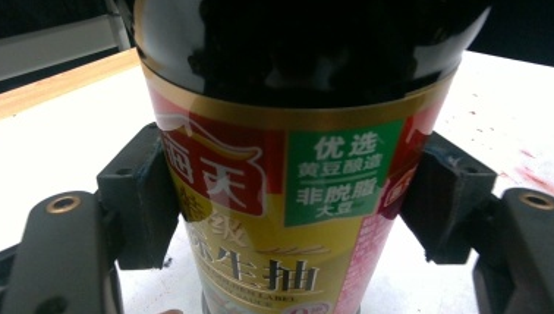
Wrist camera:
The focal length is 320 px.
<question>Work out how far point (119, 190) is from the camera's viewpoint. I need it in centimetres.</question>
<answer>6.8 cm</answer>
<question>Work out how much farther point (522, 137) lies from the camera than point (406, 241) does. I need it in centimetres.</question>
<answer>7.5 cm</answer>
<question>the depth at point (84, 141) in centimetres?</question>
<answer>24.8 cm</answer>
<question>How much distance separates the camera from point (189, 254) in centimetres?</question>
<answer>17.1 cm</answer>
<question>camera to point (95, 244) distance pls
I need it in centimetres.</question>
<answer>5.6 cm</answer>
